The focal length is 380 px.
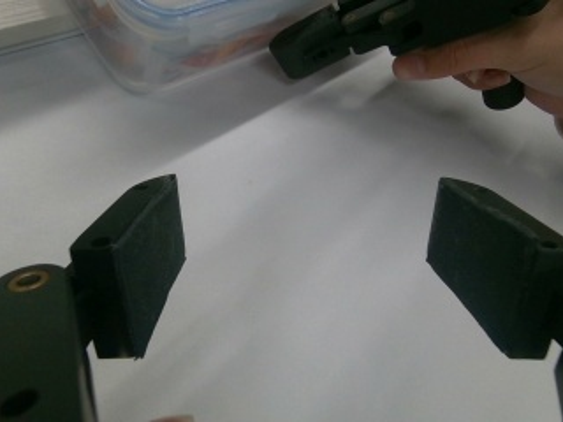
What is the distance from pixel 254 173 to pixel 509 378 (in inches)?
6.05

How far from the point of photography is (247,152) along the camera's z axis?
0.202 m

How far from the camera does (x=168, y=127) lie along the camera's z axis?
19.6 cm

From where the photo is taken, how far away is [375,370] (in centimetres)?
15.8

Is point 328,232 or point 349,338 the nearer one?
point 349,338

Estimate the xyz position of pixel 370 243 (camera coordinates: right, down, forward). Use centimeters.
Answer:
(4.5, 1.6, 19.2)

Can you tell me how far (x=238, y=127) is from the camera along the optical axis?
210 mm

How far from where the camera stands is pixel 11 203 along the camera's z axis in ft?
0.500

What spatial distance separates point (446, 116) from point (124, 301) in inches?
10.12

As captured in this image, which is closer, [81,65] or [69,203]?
[69,203]

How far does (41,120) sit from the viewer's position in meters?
0.177

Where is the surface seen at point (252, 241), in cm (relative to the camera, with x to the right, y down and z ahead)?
(-1.3, 1.4, 17.4)

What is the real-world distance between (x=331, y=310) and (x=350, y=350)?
0.018m

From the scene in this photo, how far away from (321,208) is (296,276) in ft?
0.137

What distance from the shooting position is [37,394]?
49 millimetres

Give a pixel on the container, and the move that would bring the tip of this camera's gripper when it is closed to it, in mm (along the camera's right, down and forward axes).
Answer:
[173,36], offset (-55, -79, 45)

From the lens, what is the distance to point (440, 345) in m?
0.172

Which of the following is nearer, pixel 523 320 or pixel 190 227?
pixel 523 320
